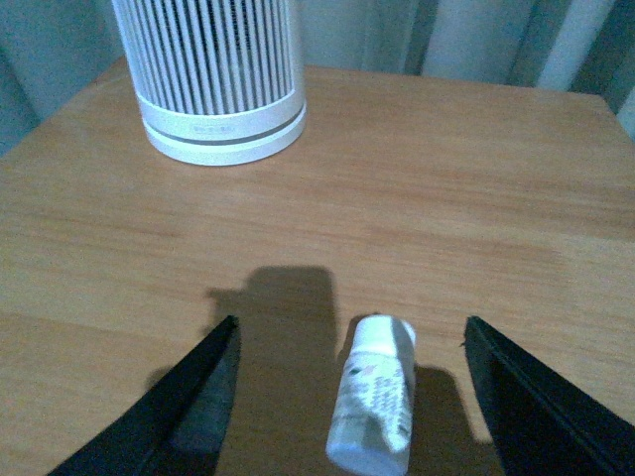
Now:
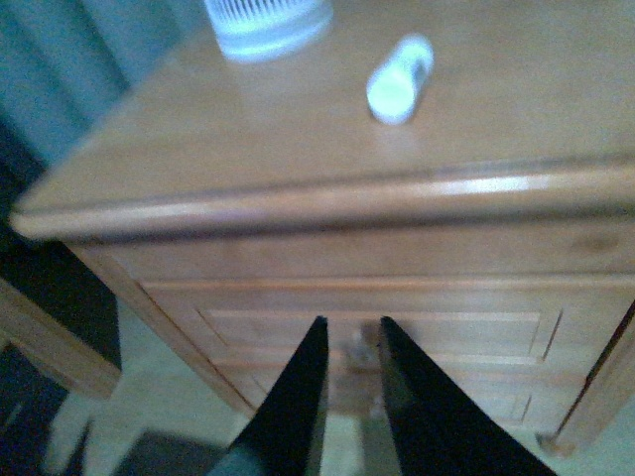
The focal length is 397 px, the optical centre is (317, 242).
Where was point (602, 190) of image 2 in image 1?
out of view
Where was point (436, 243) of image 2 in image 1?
out of view
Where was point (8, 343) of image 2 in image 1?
out of view
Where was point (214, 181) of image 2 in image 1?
hidden
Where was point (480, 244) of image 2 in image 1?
out of view
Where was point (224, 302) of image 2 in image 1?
out of view
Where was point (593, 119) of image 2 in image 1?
out of view
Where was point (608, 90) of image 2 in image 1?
out of view
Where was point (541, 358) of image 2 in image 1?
out of view
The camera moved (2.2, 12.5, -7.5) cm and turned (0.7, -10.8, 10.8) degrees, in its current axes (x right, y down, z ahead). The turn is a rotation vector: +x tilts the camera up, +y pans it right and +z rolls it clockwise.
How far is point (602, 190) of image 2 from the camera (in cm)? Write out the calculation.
In image 1: out of view, so can't triangulate
Depth ~ 16.7 cm
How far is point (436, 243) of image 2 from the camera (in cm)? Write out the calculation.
In image 1: out of view, so can't triangulate
Depth ~ 22.8 cm
